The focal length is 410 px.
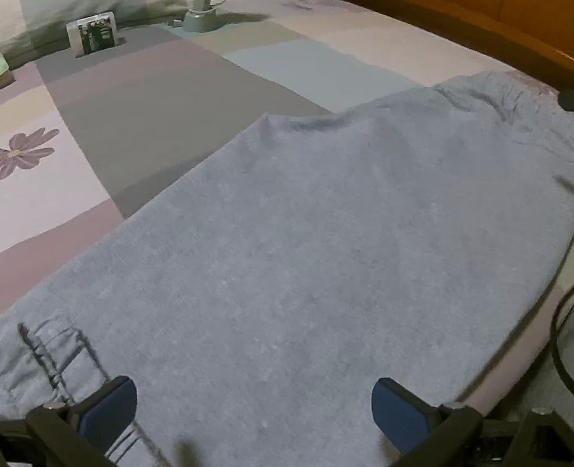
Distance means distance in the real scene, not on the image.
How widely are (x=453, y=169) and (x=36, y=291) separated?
34.9cm

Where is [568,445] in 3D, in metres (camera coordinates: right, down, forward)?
(0.066, 0.044, 0.067)

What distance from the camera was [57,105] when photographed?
46.0cm

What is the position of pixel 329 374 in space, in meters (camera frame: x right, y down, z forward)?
(0.023, 0.073, 0.204)

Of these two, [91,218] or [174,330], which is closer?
[174,330]

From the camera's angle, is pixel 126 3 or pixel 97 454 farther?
pixel 126 3

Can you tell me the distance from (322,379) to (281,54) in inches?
19.83

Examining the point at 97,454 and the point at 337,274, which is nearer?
the point at 97,454

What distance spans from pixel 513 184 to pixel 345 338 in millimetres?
239

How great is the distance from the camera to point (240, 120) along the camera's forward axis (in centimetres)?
40.7

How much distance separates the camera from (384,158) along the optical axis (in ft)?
1.136

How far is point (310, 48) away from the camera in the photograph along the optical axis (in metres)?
0.593

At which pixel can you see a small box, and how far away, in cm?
(93, 34), 58.6 cm

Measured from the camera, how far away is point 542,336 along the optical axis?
0.787 ft

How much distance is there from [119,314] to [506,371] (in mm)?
240

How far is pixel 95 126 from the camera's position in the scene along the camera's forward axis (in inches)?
16.03

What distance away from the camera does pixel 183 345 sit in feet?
0.692

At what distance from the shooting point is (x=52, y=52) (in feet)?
2.113
